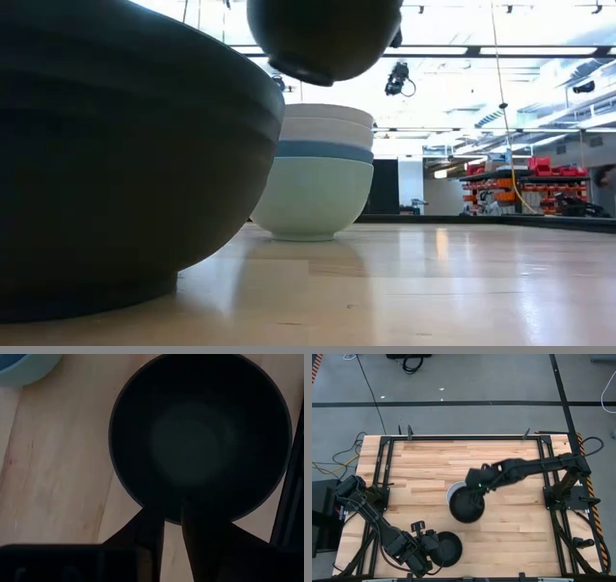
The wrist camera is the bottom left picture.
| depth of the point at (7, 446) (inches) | 10 |
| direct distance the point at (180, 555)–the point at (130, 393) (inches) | 8 |
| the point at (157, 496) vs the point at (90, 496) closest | point at (157, 496) |
